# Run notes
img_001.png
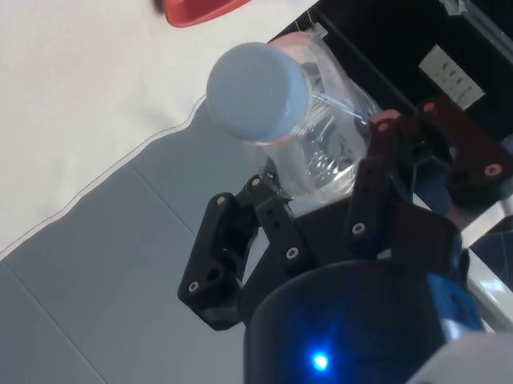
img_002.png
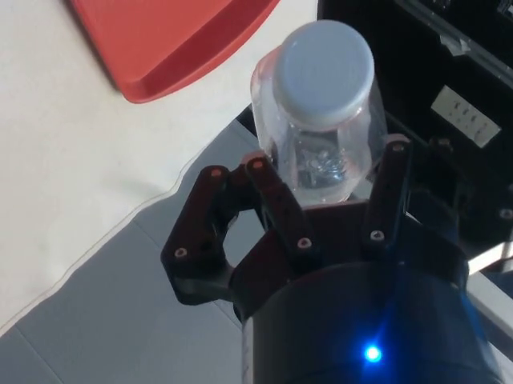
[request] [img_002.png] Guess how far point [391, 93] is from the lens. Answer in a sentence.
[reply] Looking through the camera, point [391, 93] is about 2285 millimeters away.
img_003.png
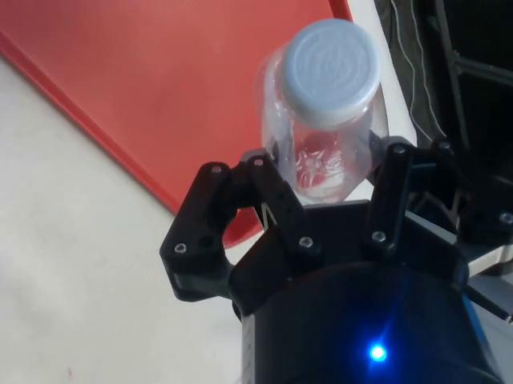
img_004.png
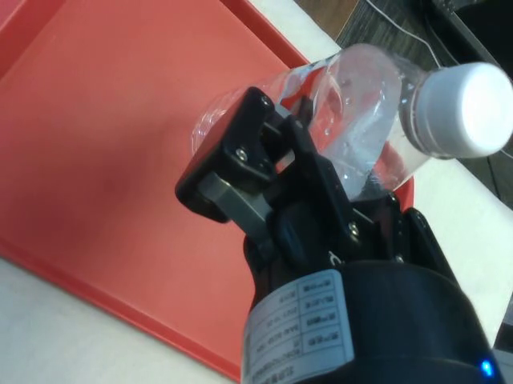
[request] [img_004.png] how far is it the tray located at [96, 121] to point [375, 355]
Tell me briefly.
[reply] Straight-line distance, the tray located at [96, 121] to point [375, 355]: 290 millimeters.
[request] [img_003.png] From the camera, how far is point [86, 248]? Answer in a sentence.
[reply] The z-distance from the camera to point [86, 248] is 412 millimeters.
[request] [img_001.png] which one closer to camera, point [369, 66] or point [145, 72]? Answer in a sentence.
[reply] From the camera's viewpoint, the closer of point [369, 66] and point [145, 72] is point [145, 72].
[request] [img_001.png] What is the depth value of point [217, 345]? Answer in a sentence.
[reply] Point [217, 345] lies at roughly 1125 millimeters from the camera.
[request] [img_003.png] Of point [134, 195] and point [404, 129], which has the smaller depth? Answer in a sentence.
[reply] Of point [134, 195] and point [404, 129], the camera is closer to point [134, 195].
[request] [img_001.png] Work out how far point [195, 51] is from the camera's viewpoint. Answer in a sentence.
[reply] Along the camera's viewing axis, point [195, 51] is 574 millimeters out.
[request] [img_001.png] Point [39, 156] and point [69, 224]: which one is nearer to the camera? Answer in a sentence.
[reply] Between point [39, 156] and point [69, 224], the one closer to the camera is point [39, 156].
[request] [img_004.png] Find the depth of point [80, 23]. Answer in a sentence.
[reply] Point [80, 23] sits 338 millimeters from the camera.
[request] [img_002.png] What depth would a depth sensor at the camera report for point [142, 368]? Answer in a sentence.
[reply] Point [142, 368] has a depth from the camera of 1140 millimeters.
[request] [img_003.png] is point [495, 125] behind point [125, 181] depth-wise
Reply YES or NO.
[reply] YES
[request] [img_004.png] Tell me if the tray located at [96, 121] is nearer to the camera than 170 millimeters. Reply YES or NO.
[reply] NO
